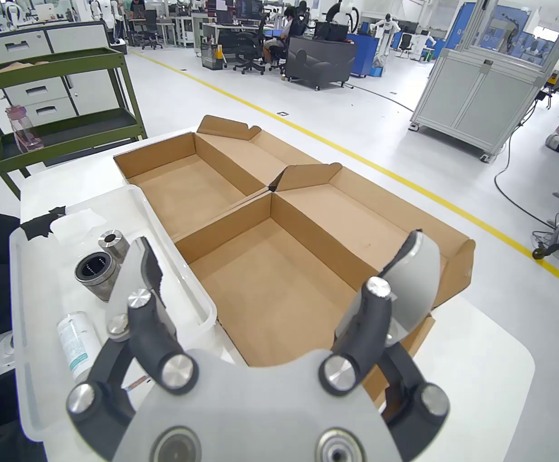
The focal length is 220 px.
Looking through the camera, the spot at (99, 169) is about 54.2 cm away.
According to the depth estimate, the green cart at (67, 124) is 100.3 cm from the camera.
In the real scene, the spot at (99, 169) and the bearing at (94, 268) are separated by 38.0 cm, point to point.
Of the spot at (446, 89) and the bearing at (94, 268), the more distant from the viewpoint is the spot at (446, 89).
